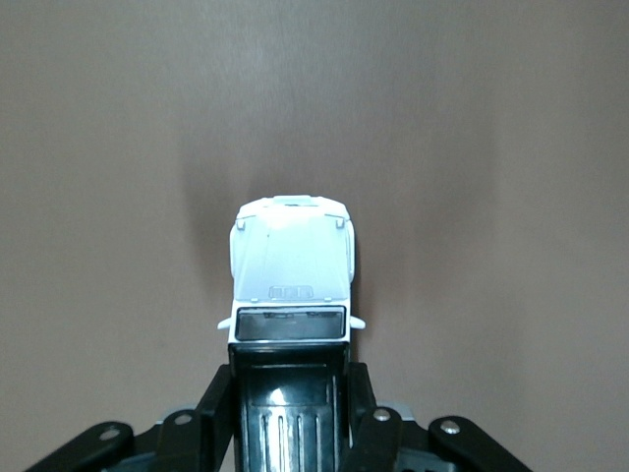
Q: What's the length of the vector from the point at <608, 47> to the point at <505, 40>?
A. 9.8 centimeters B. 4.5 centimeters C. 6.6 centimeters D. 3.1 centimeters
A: B.
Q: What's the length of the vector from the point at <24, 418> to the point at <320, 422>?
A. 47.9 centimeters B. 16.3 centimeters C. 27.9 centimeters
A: B.
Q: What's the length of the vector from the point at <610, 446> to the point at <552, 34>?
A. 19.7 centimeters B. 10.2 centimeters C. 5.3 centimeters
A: A.
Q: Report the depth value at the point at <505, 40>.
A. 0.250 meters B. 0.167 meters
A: B.
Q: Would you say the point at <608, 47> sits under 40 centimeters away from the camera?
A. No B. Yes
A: B.
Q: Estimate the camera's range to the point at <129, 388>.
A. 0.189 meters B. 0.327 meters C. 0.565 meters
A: A.
